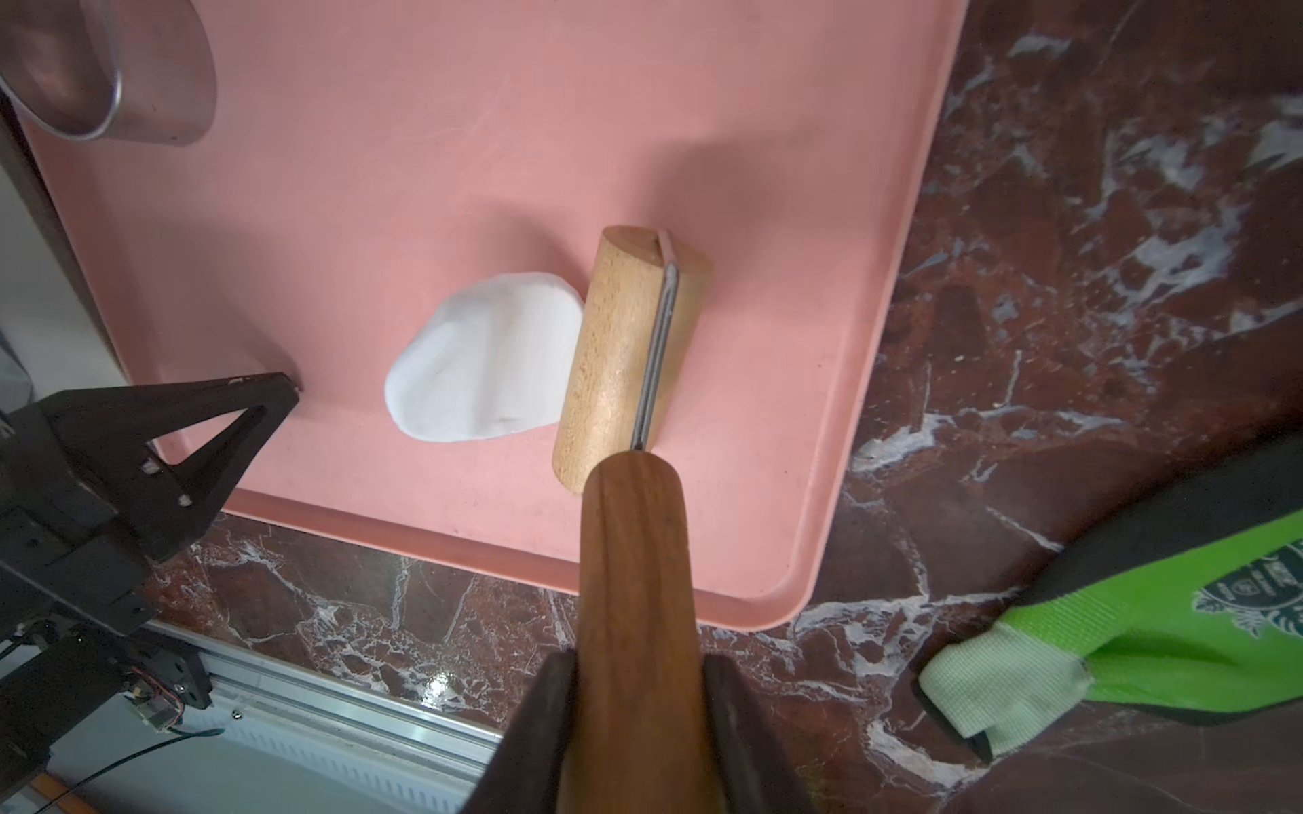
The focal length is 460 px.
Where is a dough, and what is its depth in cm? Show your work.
Pixel: (477, 380)
Edge pixels: (477, 284), (492, 437)
Apparent size = √((492 - 477)² + (437 - 284)²) = 154 px
Actual size ≈ 6.0 cm
Distance from the camera = focal length × actual size / apparent size = 460 × 6.0 / 154 = 17.9 cm
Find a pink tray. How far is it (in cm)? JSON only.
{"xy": [427, 148], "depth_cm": 18.4}
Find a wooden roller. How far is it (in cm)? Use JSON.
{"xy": [594, 431], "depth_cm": 16.3}
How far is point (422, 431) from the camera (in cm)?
18.1
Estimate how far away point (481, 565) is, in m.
0.255
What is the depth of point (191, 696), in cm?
40.3
